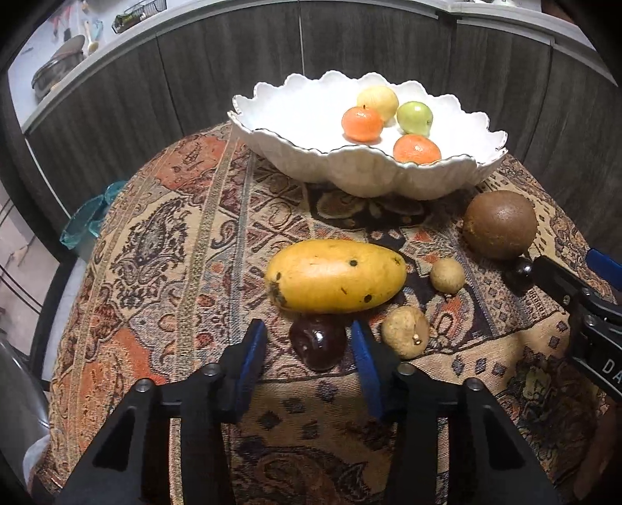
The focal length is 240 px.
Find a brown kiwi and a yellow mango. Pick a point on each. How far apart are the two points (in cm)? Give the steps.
Brown kiwi: at (500, 228), depth ≈ 11.5 cm
Yellow mango: at (311, 276), depth ≈ 10.2 cm
Gap across the image ≈ 12.4 cm
Depth gap = 11.5 - 10.2 = 1.3 cm
Distance = √(gap across the image² + depth gap²) = √(12.4² + 1.3²) = 12.5 cm
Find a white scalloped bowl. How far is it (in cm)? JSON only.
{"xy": [290, 123], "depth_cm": 25.1}
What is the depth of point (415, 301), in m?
0.13
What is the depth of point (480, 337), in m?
0.11
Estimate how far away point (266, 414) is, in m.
0.10
